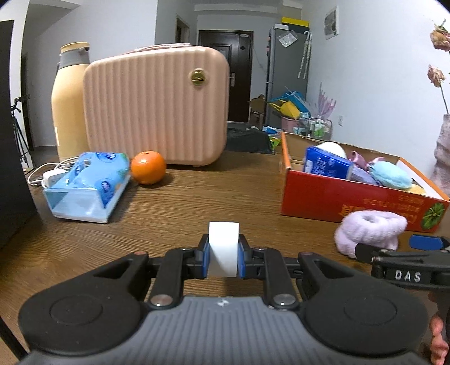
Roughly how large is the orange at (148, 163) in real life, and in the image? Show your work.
Actual span: about 6.0 cm
Edge pixels: (148, 150), (148, 185)
Span in the image = 185 - 150 = 35 px
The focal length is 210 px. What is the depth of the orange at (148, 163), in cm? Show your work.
Depth = focal length * actual span / span in the image = 210 * 6.0 / 35 = 36.0 cm
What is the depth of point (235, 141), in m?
1.190
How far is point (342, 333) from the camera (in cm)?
3.9
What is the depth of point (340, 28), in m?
1.323
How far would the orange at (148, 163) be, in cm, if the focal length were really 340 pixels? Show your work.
Depth = focal length * actual span / span in the image = 340 * 6.0 / 35 = 58.3 cm
